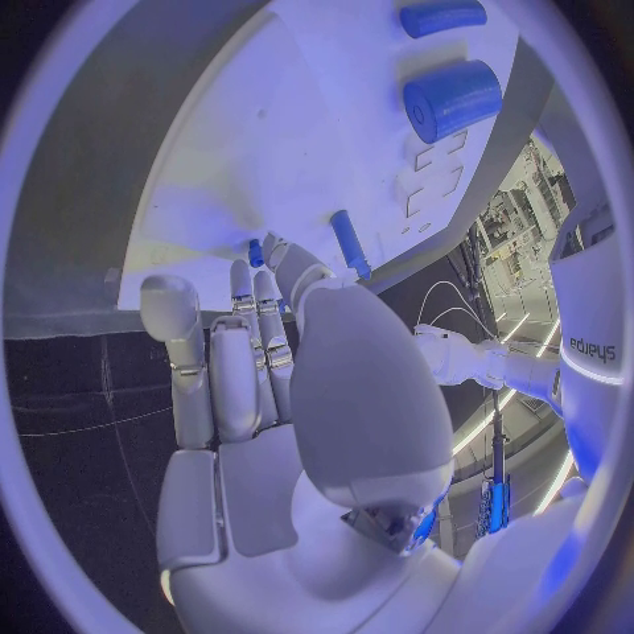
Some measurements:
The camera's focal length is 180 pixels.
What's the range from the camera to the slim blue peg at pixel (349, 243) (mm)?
Approx. 135 millimeters
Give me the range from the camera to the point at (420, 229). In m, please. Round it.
Approx. 0.25 meters
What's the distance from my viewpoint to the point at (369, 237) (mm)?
Approx. 225 millimeters
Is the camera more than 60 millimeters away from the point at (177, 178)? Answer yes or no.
Yes
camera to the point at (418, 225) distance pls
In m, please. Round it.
Approx. 0.23 meters
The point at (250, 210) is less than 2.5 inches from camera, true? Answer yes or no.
No
